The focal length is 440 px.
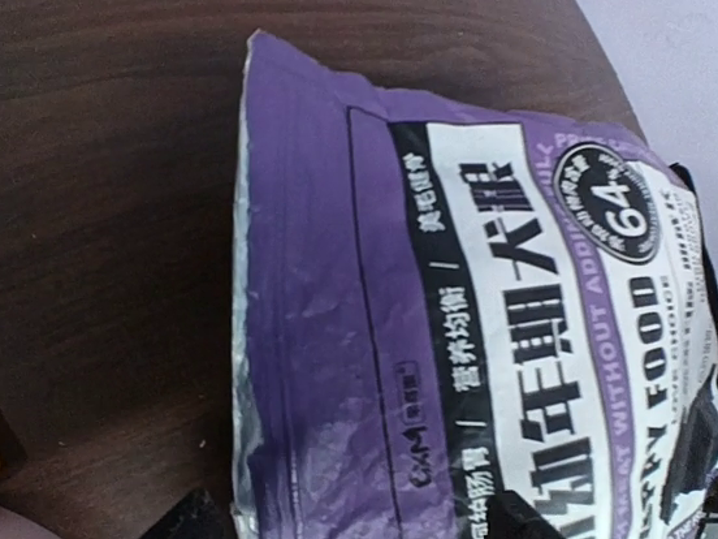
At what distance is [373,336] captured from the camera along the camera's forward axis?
0.135 m

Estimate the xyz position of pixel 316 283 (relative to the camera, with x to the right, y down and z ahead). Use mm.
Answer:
(-13, 4, 132)

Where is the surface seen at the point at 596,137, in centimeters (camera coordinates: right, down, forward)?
(11.4, -6.4, 18.4)

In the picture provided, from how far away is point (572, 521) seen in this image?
124 millimetres

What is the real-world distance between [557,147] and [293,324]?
5.43 inches

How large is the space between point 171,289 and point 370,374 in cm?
8.4

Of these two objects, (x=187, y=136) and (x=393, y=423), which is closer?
(x=393, y=423)

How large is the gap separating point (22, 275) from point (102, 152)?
58 mm

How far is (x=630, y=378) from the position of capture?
0.467 ft

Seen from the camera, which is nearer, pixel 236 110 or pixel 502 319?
pixel 502 319

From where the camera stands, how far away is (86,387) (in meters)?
0.134

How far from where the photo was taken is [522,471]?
0.416 feet

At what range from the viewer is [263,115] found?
0.125 metres

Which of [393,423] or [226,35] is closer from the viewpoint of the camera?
[393,423]

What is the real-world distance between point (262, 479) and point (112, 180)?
12.6 cm

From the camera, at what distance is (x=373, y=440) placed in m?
0.125

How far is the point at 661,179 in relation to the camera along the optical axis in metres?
0.197

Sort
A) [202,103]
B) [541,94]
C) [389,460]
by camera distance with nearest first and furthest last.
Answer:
[389,460], [202,103], [541,94]

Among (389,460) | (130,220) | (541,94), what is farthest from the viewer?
(541,94)

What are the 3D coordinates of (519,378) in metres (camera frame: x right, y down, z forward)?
(0.054, 0.036, 0.137)

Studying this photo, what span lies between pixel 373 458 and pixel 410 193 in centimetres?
9.1

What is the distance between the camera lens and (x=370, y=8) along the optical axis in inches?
9.70

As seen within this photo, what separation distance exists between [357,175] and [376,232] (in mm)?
21
